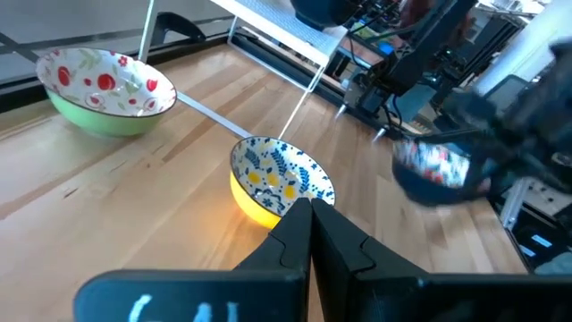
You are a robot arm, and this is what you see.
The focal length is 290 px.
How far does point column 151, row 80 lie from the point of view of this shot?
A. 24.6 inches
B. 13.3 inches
B.
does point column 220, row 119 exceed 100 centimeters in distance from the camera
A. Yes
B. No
B.
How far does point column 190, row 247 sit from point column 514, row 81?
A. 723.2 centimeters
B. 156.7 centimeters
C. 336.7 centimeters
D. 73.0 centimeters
C.
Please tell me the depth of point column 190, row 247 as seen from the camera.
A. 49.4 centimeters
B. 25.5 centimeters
B.
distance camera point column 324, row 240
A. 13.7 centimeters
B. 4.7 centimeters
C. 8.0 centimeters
C.
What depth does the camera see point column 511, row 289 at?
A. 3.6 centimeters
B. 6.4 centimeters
A.
